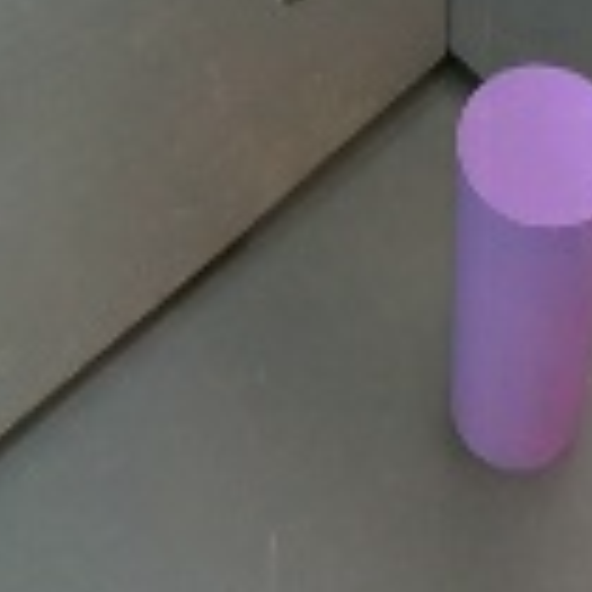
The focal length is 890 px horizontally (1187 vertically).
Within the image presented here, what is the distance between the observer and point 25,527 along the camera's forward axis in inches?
12.77

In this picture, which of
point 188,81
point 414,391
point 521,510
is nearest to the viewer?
point 521,510

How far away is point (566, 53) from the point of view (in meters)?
0.37

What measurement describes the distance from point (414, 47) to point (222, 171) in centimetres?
10.1

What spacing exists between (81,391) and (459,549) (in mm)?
150

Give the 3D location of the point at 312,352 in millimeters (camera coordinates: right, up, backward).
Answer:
(7, -16, -345)

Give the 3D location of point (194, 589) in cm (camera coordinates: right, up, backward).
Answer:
(-3.3, -7.4, -30.5)

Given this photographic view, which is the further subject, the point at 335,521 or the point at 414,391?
the point at 414,391

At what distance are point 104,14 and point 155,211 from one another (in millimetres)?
58

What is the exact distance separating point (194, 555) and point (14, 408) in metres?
0.08

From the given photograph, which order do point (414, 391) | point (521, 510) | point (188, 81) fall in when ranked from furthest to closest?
point (188, 81), point (414, 391), point (521, 510)

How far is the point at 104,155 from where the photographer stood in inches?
13.57

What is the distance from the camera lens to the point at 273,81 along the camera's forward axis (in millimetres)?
371

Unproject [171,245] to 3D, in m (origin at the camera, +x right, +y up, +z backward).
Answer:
(-0.047, 0.015, -0.356)

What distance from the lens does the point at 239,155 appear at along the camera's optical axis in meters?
0.37

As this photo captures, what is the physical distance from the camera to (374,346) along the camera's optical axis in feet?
1.12

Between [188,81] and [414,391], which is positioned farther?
[188,81]

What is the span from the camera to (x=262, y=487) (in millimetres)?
320

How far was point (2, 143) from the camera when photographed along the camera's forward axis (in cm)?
33.1

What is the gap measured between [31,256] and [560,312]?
19.1 cm

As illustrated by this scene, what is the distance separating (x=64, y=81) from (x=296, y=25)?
0.311 ft

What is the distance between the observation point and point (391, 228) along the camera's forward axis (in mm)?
370

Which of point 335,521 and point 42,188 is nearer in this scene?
point 335,521
